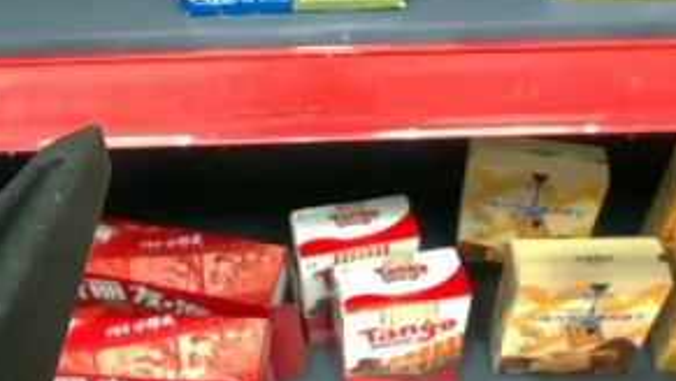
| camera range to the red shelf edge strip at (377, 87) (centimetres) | 28.0 |
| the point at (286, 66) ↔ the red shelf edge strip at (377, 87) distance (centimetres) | 3.4 |
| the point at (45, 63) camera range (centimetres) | 27.6 |
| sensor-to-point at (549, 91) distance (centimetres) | 28.1 |
